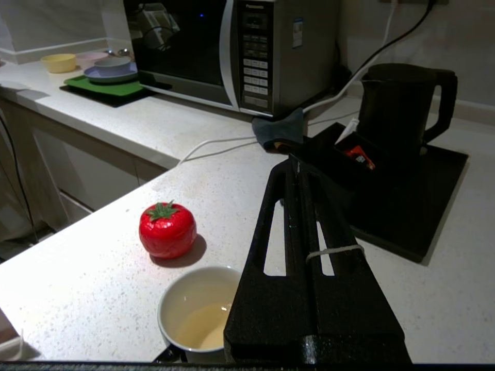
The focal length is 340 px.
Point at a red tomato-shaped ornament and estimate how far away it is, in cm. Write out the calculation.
Location: (168, 227)
Endpoints: (138, 232), (196, 228)
Size in the image = √((196 − 138)² + (232 − 228)²) = 58 px
Real size ≈ 7.4 cm
Distance = focal length × real size ÷ size in the image = 340 × 7.4 ÷ 58 = 43.4 cm
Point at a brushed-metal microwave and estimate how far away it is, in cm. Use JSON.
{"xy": [235, 54], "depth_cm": 74.7}
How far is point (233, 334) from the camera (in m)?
0.07
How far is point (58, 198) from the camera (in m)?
1.34
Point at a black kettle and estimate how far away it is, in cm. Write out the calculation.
Location: (400, 84)
Endpoints: (398, 159), (412, 65)
Size in the image = √((412 − 398)² + (159 − 65)²) = 95 px
Real size ≈ 16.9 cm
Distance = focal length × real size ÷ size in the image = 340 × 16.9 ÷ 95 = 60.5 cm
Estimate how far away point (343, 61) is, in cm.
100.4
